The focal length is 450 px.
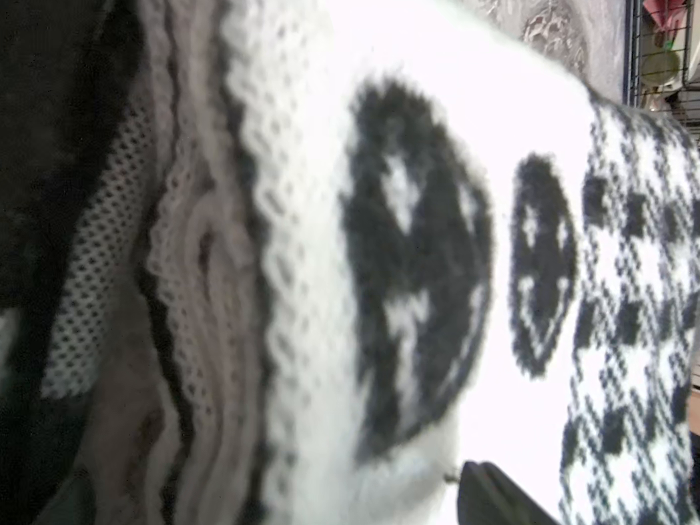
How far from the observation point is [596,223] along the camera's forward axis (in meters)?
0.174

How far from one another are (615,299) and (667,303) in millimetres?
51

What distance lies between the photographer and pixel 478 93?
0.319 ft

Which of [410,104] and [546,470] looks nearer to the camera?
[410,104]

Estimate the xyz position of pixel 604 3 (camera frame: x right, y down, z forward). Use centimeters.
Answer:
(15.8, -15.5, 30.3)

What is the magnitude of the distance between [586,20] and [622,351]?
0.188 metres

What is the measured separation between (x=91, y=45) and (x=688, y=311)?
278mm

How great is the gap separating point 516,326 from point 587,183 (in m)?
0.068

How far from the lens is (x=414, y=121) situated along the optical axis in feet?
0.244

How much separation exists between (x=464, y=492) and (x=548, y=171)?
0.084m

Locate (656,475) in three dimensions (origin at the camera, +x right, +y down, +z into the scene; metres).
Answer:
(0.133, 0.087, 0.232)

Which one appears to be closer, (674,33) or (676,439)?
(676,439)

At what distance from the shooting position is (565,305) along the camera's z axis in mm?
157

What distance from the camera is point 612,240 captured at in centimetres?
18.4

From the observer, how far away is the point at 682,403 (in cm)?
25.7

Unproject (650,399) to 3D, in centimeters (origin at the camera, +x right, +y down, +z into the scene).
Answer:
(12.8, 5.5, 22.6)

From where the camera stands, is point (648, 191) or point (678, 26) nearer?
point (648, 191)

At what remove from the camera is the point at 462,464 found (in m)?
0.106

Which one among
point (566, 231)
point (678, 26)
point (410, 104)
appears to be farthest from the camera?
point (678, 26)

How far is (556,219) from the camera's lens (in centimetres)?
14.4

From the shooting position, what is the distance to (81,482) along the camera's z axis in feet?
0.265

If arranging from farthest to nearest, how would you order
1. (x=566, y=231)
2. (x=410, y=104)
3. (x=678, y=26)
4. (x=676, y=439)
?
(x=678, y=26), (x=676, y=439), (x=566, y=231), (x=410, y=104)

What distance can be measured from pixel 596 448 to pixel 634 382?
0.122 feet
